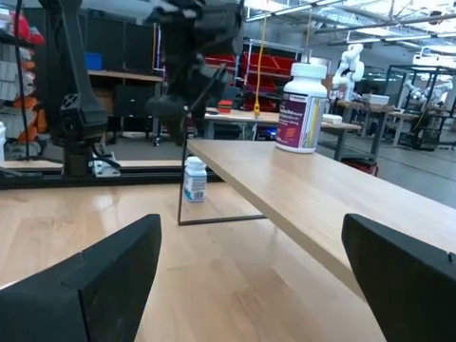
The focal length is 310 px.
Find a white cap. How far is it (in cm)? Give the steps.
Location: (303, 69)
Edge pixels: (292, 69), (326, 72)
Apparent size = sqrt((326 - 292)**2 + (72 - 69)**2) = 34 px
True size ~ 4.9 cm
Distance = focal length * true size / apparent size = 310 * 4.9 / 34 = 44.7 cm
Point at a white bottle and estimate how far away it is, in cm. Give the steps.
Location: (303, 104)
Edge pixels: (295, 151), (311, 65)
Apparent size = sqrt((311 - 295)**2 + (151 - 65)**2) = 87 px
True size ~ 12.7 cm
Distance = focal length * true size / apparent size = 310 * 12.7 / 87 = 45.3 cm
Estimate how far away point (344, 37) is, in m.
4.797
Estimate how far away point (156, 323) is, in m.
0.308
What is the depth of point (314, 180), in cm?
34.8
